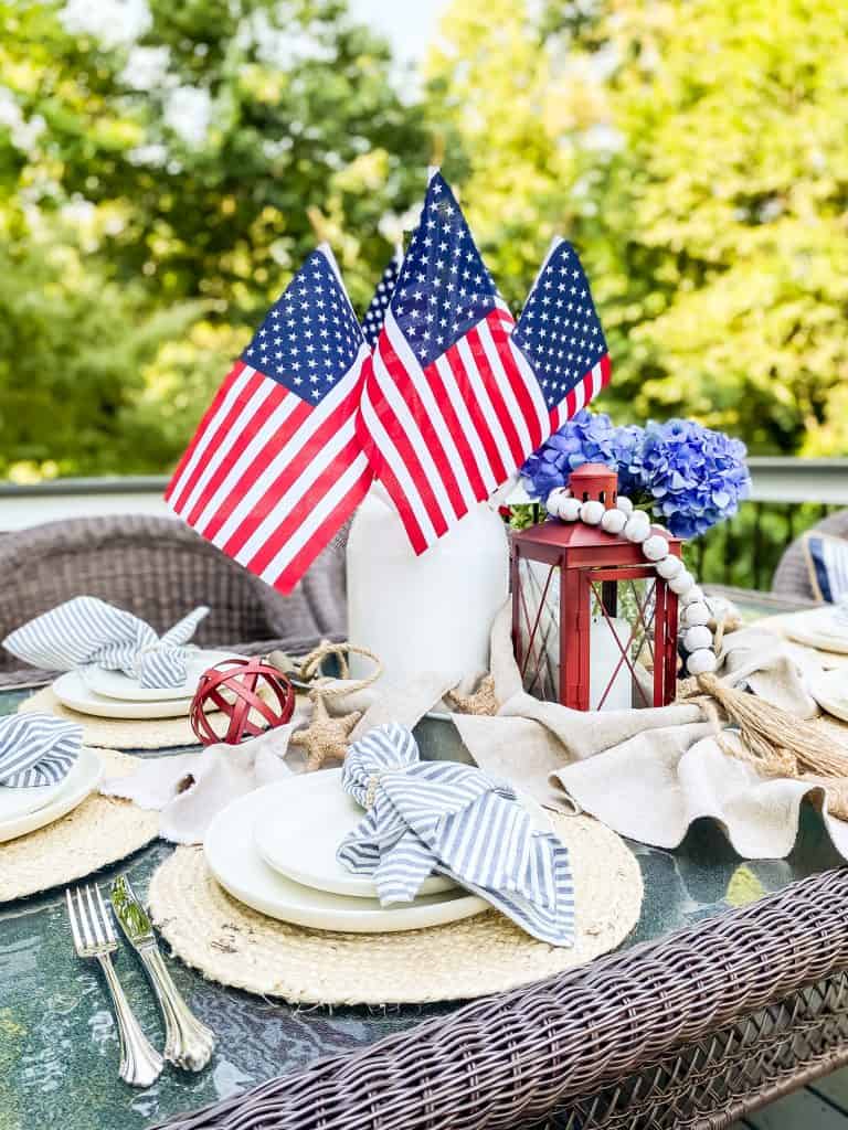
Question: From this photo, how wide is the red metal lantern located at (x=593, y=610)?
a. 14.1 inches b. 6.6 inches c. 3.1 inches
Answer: b.

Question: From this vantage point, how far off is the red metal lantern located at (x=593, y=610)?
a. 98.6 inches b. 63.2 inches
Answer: b.

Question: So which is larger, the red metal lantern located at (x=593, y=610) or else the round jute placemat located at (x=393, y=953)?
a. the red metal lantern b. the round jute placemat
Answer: b.

